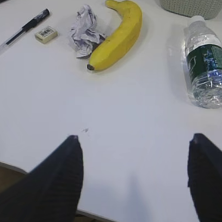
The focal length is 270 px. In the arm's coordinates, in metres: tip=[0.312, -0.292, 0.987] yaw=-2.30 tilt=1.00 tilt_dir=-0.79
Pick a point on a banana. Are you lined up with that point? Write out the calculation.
Banana: at (117, 33)
Going straight down, the gripper lands at: (115, 214)
Gap right in the picture ≈ -0.005 m
Gap up in the picture ≈ 0.271 m
Picture right, in the arm's axes = (cos(yaw), sin(yaw)) = (cos(-2.30), sin(-2.30)) = (-0.666, -0.746)
Picture up, in the arm's axes = (-sin(yaw), cos(yaw)) = (0.746, -0.666)
Move = gap right · picture right + gap up · picture up = -0.005 · (-0.666, -0.746) + 0.271 · (0.746, -0.666) = (0.205, -0.177) m
New position = tip + move = (0.312, -0.292) + (0.205, -0.177) = (0.517, -0.469) m
Distance to move = √(0.205² + (-0.177)²) = 0.271 m
Lined up (within 0.02 m)? 0.271 ≥ 0.02, so no
